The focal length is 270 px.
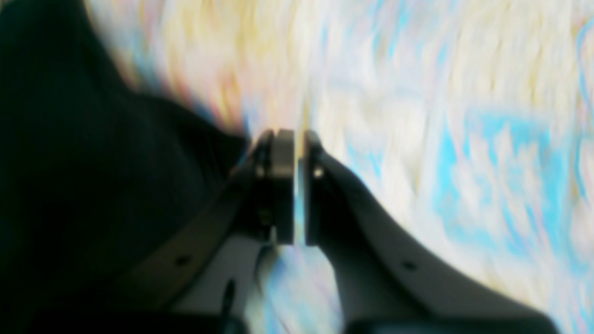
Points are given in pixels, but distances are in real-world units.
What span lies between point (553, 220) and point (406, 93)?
0.123 metres

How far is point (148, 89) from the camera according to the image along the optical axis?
148 millimetres

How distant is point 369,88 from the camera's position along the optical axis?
0.162m

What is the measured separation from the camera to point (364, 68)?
0.162 metres

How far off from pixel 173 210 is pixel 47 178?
6.8 cm

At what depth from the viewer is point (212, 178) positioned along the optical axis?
147 mm

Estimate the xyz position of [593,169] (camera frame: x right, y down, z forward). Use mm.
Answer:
(190, 2, 171)

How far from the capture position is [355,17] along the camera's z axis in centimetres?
16.1

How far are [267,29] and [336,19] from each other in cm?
4.2

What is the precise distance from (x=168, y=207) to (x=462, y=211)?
0.569ft

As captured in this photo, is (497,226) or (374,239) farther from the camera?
(497,226)

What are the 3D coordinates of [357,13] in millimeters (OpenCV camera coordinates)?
(37, -92, 161)

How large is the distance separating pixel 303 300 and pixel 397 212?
0.076 m

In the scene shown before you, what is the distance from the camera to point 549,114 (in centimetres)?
17.0

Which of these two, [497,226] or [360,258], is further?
[497,226]

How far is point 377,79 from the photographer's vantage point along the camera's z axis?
0.533ft

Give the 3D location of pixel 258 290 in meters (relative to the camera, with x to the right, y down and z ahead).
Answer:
(-0.022, 0.071, 0.155)

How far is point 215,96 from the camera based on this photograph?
15.6 centimetres

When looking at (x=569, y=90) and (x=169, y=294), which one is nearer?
(x=169, y=294)

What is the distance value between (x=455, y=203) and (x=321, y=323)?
0.108 m

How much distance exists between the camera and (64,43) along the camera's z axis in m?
0.138
